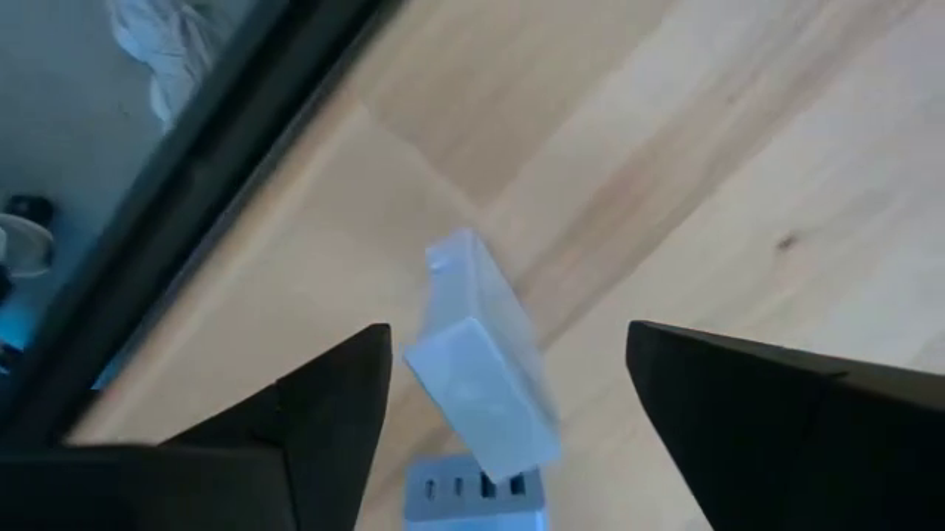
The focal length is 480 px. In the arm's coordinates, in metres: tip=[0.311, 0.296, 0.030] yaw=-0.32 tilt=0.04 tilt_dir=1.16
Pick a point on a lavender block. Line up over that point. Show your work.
Lavender block: pixel (476, 368)
Spot straight below the gripper: (516, 345)
Gap right in the picture ≈ -0.010 m
Gap up in the picture ≈ 0.007 m, after correcting for the viewing angle (in raw pixels, the point is below the landing spot)
Picture right, in the arm's axes = (cos(yaw), sin(yaw)) = (cos(-0.32), sin(-0.32)) = (0.949, -0.315)
Picture up, in the arm's axes = (-sin(yaw), cos(yaw)) = (0.315, 0.949)
Move = gap right × picture right + gap up × picture up = -0.010 × (0.949, -0.315) + 0.007 × (0.315, 0.949) = (-0.007, 0.010) m
Goal = tip + move = (0.311, 0.296) + (-0.007, 0.010) = (0.304, 0.306) m
Length of the move = √((-0.007)² + 0.010²) = 0.012 m
Lined up before the move (within 0.02 m)? 0.012 < 0.02, so yes
